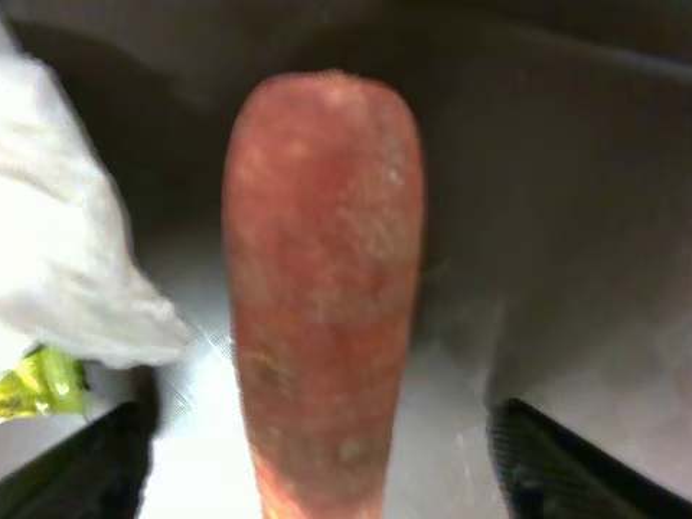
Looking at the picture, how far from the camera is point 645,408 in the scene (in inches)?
4.25

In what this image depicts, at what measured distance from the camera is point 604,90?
0.264 ft

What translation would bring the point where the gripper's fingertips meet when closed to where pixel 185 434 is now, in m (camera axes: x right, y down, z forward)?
(-0.027, 0.003, 0.000)

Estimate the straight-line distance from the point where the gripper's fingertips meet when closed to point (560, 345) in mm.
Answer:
54

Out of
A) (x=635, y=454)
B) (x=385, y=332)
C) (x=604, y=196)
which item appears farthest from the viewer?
(x=635, y=454)

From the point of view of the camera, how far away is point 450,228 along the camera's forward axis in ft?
0.283

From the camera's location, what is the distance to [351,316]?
0.193ft

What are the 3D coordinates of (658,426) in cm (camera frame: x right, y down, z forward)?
(7.1, 3.8, 11.1)

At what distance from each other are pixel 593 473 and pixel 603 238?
44mm

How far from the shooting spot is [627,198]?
0.088 m

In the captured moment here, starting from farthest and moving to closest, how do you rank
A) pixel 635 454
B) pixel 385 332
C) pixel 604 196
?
pixel 635 454 > pixel 604 196 > pixel 385 332

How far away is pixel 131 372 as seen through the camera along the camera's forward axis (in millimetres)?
88

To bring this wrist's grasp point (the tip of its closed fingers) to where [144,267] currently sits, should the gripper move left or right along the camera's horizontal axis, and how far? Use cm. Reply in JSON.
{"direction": "left", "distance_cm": 2.9}

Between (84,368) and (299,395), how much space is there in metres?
0.048

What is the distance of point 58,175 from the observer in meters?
0.056

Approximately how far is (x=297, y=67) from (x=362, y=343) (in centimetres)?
4.4

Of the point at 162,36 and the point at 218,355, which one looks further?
the point at 218,355

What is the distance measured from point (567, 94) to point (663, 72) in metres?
0.016

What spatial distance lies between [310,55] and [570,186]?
5.1 cm

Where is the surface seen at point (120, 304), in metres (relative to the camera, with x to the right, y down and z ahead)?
(-0.029, 0.006, 0.058)

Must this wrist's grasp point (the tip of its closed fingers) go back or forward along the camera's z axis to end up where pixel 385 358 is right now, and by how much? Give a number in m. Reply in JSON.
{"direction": "back", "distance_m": 0.029}

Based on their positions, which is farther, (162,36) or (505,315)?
(505,315)

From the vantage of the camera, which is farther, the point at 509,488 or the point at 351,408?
the point at 509,488

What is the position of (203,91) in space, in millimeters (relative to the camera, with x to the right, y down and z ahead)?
(-23, -27, 73)

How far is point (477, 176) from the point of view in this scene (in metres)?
0.083

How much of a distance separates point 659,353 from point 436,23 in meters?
0.083

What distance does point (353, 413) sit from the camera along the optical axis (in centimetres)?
6.8
